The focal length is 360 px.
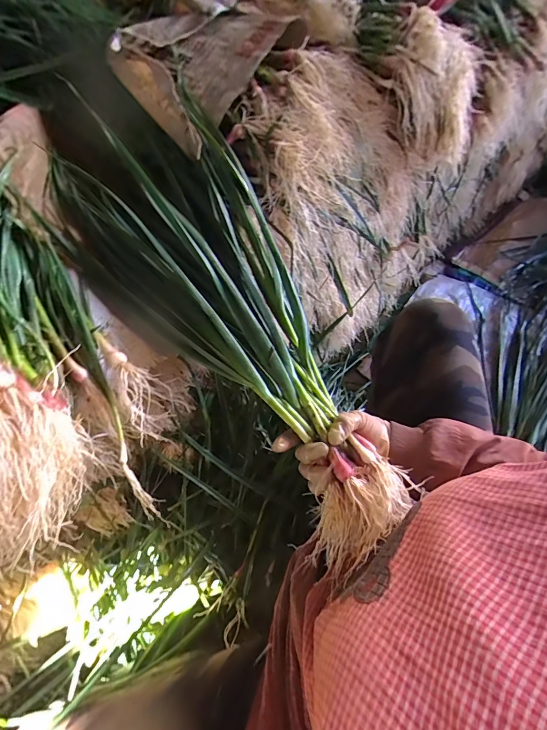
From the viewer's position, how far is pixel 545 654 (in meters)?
0.173

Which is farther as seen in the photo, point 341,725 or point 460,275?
point 460,275

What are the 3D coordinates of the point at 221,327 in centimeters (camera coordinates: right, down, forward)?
(-5.8, -4.2, 39.3)

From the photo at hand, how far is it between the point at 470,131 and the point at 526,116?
0.206 metres

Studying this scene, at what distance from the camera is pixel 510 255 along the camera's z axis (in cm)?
114.2

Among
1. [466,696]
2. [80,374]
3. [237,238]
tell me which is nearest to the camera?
[466,696]

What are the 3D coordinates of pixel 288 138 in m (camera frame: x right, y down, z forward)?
(0.020, -0.319, 0.501)

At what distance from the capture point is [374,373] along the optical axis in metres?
0.554

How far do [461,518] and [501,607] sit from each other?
0.068 meters

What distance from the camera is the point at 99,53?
605mm

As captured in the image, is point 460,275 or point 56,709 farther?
point 460,275

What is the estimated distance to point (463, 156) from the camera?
0.620 meters

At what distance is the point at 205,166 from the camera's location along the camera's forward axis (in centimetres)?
50.3

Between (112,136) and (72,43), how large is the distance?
37.0cm

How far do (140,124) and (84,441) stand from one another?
0.495 meters

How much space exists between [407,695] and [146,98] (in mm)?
738

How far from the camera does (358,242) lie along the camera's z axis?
0.678 meters

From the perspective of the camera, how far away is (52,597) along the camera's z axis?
479 mm

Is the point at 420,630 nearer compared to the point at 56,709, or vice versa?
the point at 420,630

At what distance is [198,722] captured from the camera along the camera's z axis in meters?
0.352

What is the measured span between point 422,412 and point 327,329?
33.3 centimetres

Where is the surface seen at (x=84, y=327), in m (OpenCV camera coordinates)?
(-0.207, -0.041, 0.391)

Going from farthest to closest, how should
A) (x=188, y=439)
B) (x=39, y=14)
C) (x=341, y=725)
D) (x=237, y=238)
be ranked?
(x=39, y=14) > (x=188, y=439) > (x=237, y=238) > (x=341, y=725)
